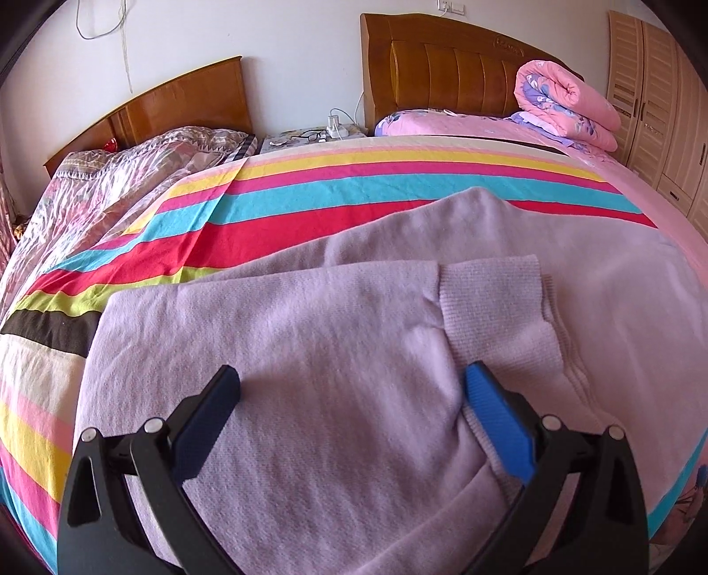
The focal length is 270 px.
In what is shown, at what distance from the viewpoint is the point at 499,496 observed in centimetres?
7.0

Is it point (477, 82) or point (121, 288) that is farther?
point (477, 82)

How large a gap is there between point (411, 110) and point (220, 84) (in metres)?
0.979

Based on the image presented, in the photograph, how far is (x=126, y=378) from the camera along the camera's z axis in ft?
0.324

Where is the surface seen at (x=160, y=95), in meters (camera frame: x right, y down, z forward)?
(-0.991, -1.008, 0.856)

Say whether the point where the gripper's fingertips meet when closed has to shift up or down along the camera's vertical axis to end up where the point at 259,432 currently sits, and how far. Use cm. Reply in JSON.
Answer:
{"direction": "down", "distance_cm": 2.2}

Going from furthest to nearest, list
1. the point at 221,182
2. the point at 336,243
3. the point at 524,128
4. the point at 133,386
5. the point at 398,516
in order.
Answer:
the point at 524,128, the point at 221,182, the point at 336,243, the point at 133,386, the point at 398,516

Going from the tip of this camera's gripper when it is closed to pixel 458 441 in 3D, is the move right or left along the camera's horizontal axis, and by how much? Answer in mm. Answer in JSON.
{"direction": "right", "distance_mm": 42}

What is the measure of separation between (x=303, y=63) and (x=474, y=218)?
140.7cm

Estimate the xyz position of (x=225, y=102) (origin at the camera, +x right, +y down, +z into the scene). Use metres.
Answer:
(-0.648, -0.954, 1.023)

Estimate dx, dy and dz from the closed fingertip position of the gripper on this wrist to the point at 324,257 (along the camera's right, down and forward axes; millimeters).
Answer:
(-18, -56, 39)

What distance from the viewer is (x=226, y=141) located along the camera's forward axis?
1.022 metres

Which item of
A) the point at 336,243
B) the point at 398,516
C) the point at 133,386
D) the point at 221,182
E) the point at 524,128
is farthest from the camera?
the point at 524,128

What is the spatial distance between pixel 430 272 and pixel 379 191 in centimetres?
16.8

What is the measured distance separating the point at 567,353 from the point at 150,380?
219 mm

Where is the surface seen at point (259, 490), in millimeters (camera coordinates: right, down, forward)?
(-35, 76, 78)

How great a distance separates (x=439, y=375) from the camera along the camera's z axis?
10.4cm

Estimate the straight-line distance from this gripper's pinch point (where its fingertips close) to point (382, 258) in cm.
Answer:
7.2

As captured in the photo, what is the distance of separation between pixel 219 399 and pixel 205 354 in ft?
0.119

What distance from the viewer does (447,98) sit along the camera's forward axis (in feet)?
3.641

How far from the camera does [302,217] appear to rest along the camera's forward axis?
23.6cm

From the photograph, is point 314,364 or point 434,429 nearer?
point 434,429

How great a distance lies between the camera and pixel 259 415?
0.099 meters

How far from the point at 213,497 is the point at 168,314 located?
0.097 metres

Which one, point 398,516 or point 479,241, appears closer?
point 398,516

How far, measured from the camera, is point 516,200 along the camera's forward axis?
255 mm

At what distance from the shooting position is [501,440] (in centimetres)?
7.1
